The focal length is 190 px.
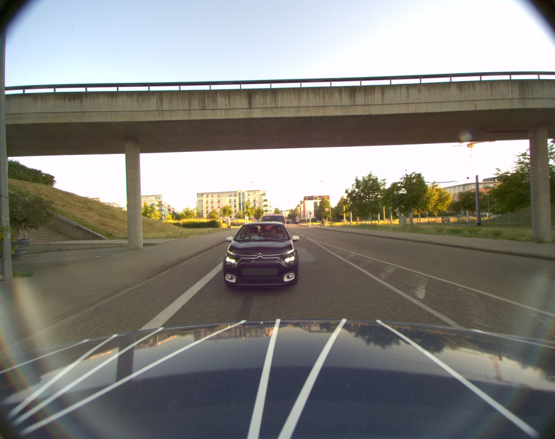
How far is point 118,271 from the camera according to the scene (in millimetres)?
6154

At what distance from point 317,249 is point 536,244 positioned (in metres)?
10.4

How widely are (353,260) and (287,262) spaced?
4355 millimetres

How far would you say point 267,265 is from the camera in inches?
150

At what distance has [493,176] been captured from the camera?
2450 cm

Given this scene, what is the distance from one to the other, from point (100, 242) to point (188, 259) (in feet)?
35.9

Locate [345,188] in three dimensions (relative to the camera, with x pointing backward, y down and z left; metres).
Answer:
(-28.02, -4.75, -9.59)

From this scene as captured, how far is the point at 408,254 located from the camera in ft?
28.9

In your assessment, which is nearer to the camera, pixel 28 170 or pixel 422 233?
pixel 422 233

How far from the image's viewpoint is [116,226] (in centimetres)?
1859

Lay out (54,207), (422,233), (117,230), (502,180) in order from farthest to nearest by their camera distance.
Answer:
(502,180), (117,230), (422,233), (54,207)

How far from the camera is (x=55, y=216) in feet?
31.0

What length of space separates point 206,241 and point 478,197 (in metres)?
31.3

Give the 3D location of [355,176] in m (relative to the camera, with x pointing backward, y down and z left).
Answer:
(-28.55, -6.59, -11.34)

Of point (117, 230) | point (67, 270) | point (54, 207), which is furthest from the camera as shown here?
point (117, 230)

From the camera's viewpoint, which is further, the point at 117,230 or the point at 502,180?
the point at 502,180

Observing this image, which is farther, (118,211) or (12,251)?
(118,211)

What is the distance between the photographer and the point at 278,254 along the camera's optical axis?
4180mm

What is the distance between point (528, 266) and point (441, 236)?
27.0 feet

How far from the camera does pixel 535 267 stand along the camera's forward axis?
618 centimetres

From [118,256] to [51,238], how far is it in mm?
9577

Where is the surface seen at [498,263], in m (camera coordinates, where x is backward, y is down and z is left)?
(-6.91, 1.46, -7.81)

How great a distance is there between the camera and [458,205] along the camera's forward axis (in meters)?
29.9
